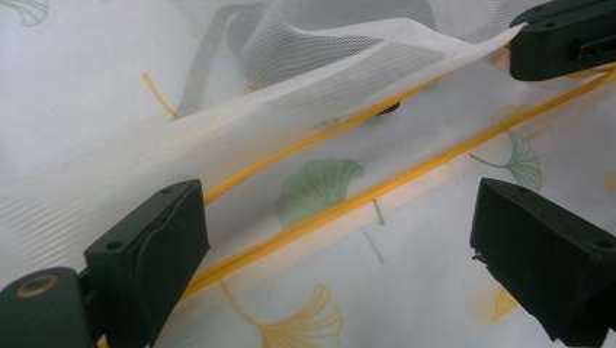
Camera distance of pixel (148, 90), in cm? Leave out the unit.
15.5

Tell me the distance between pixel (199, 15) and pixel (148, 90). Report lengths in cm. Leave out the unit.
5.8

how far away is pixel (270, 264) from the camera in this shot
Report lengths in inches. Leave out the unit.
5.6

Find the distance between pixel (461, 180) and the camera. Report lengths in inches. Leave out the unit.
7.5

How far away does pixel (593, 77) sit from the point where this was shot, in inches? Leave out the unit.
9.6

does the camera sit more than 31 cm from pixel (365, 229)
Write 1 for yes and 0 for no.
0

